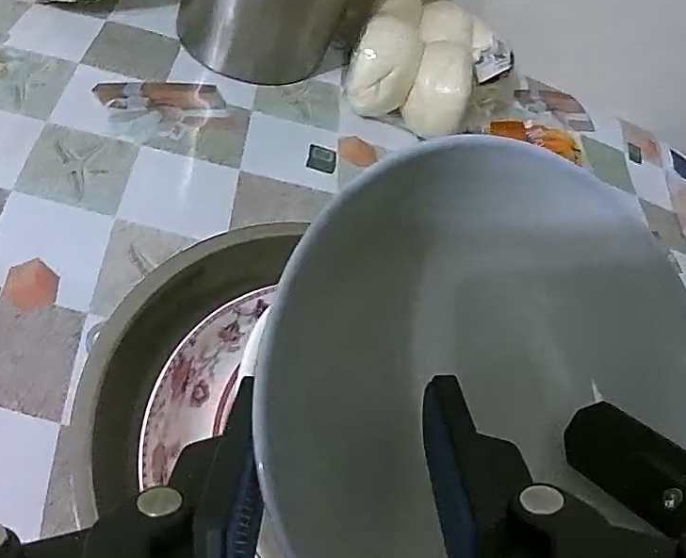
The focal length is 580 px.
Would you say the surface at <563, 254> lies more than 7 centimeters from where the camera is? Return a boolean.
true
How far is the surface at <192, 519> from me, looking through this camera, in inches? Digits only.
3.1
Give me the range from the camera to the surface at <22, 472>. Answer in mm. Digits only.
231
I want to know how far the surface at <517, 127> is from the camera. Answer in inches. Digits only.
18.3
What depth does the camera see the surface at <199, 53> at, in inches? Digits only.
16.1
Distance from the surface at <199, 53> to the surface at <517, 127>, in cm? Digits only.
26.8
